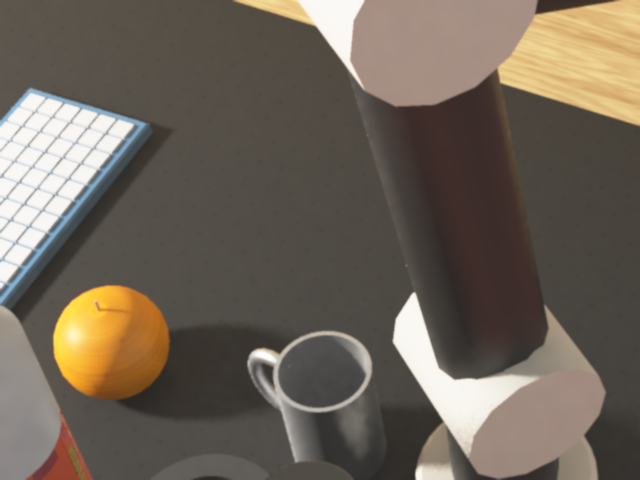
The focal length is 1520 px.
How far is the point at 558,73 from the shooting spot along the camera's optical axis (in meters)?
1.25

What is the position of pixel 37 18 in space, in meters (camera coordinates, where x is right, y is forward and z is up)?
(-0.268, 1.444, 0.210)

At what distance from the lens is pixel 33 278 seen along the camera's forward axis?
3.997 ft

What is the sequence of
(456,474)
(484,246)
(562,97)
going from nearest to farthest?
(484,246), (456,474), (562,97)

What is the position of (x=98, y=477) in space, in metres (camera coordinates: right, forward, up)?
(-0.158, 1.088, -0.170)

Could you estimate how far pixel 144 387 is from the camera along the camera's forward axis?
1109 mm

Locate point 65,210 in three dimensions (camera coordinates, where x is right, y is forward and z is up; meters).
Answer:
(-0.209, 1.248, 0.024)

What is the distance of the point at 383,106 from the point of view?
702mm

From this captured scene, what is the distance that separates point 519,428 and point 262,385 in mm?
247

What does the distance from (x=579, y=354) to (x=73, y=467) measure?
0.32 metres

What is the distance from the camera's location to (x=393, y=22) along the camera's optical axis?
628 mm

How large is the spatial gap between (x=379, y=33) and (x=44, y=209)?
677mm

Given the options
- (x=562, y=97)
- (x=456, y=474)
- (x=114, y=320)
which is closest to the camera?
(x=456, y=474)

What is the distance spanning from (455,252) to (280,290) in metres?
0.41

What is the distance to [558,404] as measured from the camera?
2.893 feet

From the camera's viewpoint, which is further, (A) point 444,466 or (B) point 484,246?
(A) point 444,466

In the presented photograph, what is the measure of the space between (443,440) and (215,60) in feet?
1.59

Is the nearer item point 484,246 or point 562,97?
point 484,246

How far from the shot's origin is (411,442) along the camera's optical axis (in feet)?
3.52

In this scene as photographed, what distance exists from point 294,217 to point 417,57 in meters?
0.59

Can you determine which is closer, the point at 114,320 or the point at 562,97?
the point at 114,320

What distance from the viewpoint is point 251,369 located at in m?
1.06

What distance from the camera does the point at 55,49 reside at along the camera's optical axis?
4.625ft
